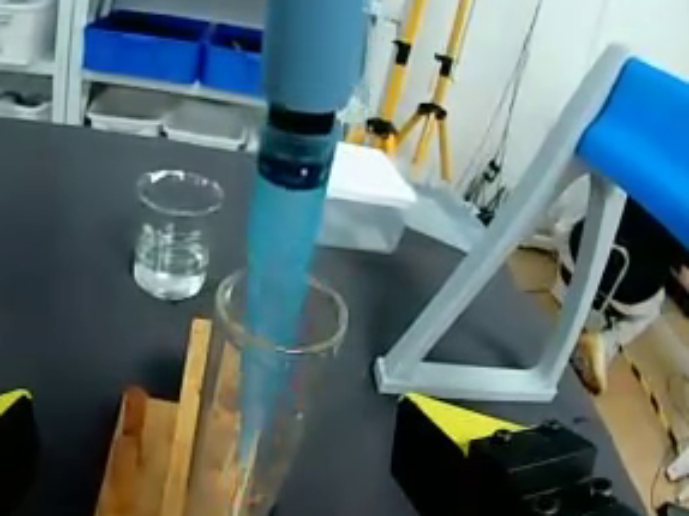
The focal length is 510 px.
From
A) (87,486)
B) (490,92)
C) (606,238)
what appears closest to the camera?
(87,486)

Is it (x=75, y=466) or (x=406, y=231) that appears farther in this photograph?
(x=406, y=231)

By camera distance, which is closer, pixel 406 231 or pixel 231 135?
pixel 406 231

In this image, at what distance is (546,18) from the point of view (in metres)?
2.237

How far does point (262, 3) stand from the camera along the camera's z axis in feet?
6.655

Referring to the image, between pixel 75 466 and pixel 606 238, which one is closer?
pixel 75 466

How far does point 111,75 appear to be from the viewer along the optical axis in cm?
153.0

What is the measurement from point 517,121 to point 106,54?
2.006 m

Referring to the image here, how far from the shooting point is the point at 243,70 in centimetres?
161.5

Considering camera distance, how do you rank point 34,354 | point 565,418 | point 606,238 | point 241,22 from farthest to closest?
1. point 241,22
2. point 565,418
3. point 606,238
4. point 34,354

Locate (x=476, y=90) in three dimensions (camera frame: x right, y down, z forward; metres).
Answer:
(0.687, -0.806, 2.374)

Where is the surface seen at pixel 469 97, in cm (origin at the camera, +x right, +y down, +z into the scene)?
(64.9, -77.3, 239.2)

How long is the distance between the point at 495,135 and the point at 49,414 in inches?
100.98

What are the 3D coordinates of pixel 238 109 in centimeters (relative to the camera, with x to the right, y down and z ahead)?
(-44.5, -64.7, 209.8)

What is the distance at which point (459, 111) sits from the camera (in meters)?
2.424

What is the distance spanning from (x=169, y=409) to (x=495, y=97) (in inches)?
97.68

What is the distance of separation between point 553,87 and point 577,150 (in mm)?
2536

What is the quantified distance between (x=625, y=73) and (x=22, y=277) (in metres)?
0.440

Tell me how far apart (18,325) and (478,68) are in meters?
2.415

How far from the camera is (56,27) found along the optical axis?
1529mm

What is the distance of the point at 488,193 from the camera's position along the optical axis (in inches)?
105.06

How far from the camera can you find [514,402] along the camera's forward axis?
0.391m

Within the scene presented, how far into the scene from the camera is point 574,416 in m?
0.396
